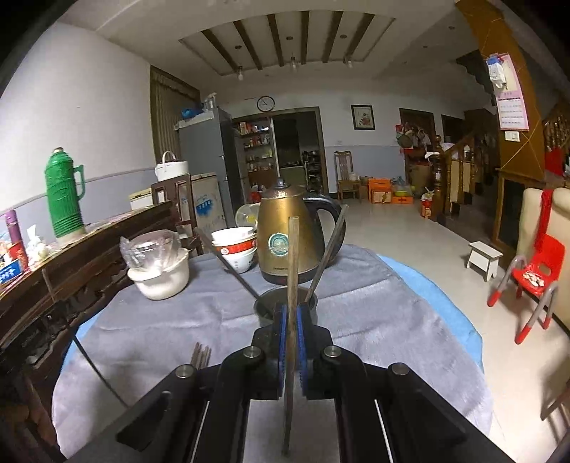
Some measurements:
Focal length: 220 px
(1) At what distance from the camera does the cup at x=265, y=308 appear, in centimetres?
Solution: 27.2 centimetres
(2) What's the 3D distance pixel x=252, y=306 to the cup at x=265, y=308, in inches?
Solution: 6.5 inches
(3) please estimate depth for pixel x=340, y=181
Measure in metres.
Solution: 4.148 metres
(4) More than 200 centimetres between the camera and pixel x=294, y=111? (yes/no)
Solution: yes
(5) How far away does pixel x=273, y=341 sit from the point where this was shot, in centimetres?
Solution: 8.9 centimetres
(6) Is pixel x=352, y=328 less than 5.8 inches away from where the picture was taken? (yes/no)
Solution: no
